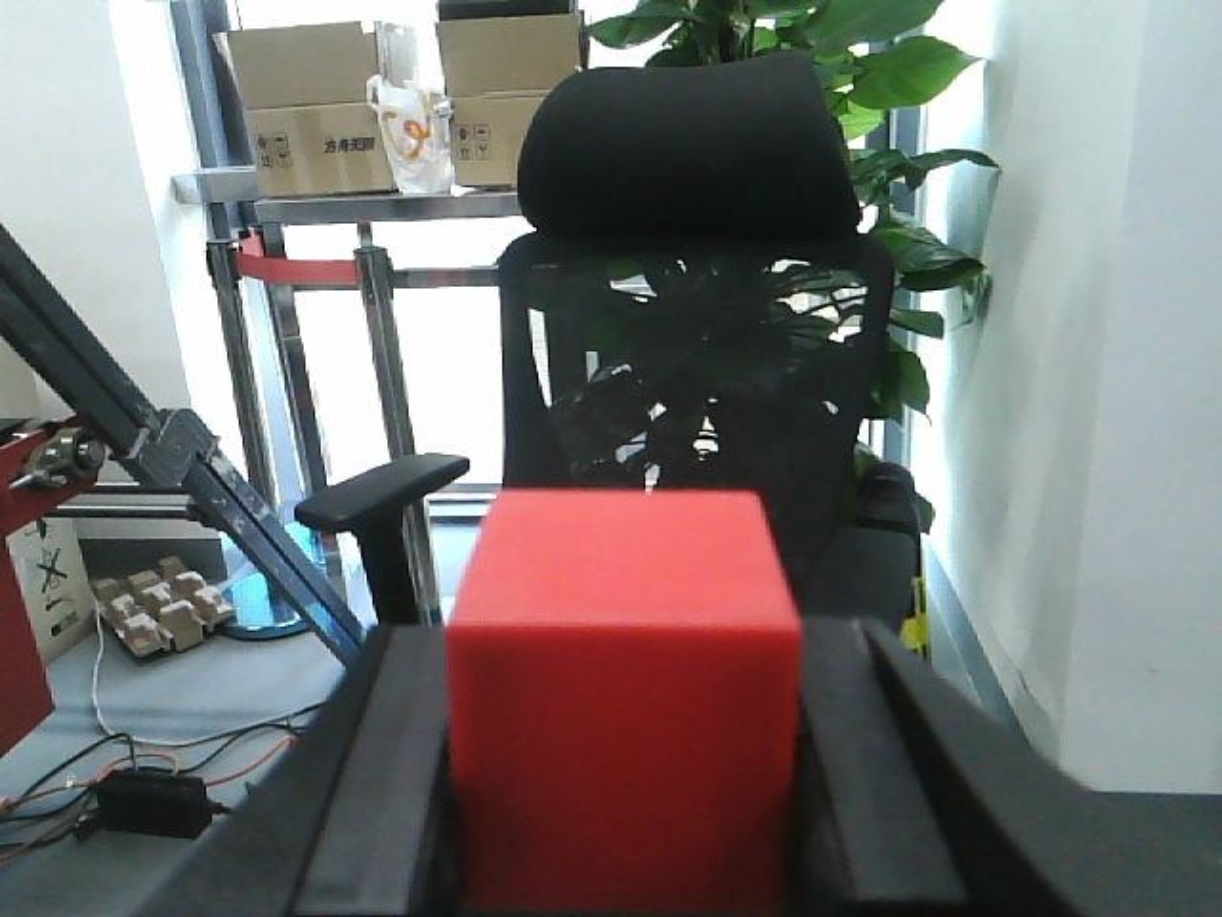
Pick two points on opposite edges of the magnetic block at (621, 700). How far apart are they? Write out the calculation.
Actual span ≈ 3.0 cm
Edges: (448, 699), (798, 703)
Span in pixels = √((798 − 448)² + (703 − 699)²) = 350 px
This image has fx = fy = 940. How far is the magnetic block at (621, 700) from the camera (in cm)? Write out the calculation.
Distance = focal length × actual span / span in pixels = 940 × 3.0 / 350 = 8.1 cm
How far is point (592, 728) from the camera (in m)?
0.08
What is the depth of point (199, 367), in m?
2.21
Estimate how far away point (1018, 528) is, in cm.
146.1
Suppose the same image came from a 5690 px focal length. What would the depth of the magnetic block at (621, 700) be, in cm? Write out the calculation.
Distance = focal length × actual span / span in pixels = 5690 × 3.0 / 350 = 48.8 cm
